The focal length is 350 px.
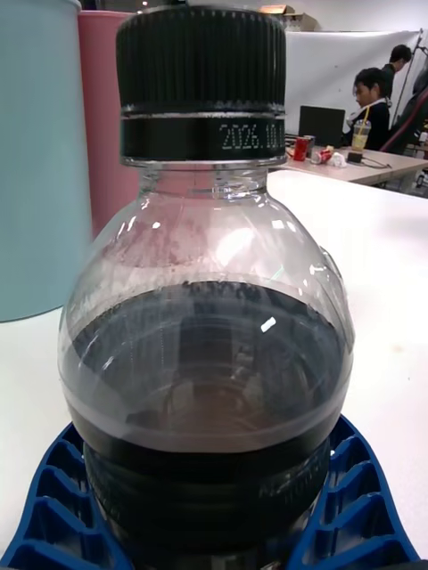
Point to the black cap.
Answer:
(201,84)

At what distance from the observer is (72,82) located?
24.9 centimetres

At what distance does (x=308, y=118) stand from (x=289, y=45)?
14.977 ft

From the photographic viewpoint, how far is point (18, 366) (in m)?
0.239

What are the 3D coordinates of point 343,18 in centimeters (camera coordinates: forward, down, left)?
(552.1, -428.6, -209.1)

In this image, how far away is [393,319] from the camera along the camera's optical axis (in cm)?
32.1

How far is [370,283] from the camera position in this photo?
384 millimetres

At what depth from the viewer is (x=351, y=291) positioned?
36.5 cm

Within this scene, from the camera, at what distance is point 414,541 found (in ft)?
0.515

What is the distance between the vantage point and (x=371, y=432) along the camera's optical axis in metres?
0.209

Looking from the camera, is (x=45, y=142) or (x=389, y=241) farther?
(x=389, y=241)

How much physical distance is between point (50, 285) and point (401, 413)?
0.276 meters

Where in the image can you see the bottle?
[209,357]

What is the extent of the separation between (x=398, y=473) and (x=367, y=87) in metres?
3.069

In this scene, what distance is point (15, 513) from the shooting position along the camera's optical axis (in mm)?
157

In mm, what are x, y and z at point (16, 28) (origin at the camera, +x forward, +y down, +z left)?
(201, -150, 113)

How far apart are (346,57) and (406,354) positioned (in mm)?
6216

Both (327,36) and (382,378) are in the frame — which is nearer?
(382,378)

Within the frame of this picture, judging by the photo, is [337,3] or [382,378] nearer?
[382,378]
